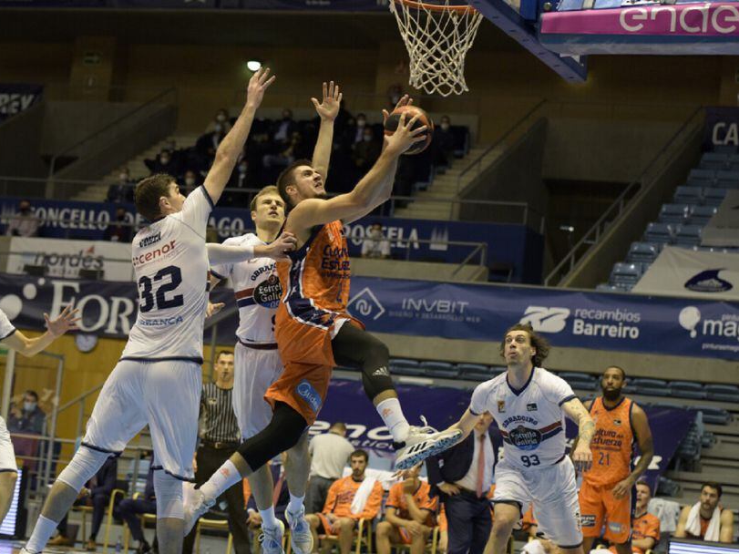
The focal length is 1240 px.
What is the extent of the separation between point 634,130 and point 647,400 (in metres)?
10.4

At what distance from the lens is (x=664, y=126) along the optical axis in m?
27.8

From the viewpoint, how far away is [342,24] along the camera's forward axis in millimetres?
29340

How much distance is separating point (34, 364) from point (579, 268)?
993 cm

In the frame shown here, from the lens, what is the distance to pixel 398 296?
805 inches

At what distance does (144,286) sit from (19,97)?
25.9 meters

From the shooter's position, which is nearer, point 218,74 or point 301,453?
point 301,453

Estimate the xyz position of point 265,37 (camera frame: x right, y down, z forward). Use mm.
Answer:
(-2630, -6054, 31328)

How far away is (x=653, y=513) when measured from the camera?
51.5ft

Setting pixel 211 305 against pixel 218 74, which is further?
pixel 218 74

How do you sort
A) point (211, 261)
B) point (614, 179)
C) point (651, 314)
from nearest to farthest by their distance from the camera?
point (211, 261) → point (651, 314) → point (614, 179)

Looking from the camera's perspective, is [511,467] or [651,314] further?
[651,314]

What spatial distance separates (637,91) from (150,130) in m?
11.8

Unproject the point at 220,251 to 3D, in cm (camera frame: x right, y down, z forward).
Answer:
(-97, -16, 806)

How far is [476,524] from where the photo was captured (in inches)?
512

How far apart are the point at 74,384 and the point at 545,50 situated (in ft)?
45.7

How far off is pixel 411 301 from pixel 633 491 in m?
8.21

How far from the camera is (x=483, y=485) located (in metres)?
13.0

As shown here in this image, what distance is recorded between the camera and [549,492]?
992 centimetres

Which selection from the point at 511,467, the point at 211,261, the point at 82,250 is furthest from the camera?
the point at 82,250

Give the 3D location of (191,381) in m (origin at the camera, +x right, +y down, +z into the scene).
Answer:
(-1.10, 0.65, 7.65)

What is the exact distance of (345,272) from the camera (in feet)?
26.0

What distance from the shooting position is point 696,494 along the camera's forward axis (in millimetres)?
17514
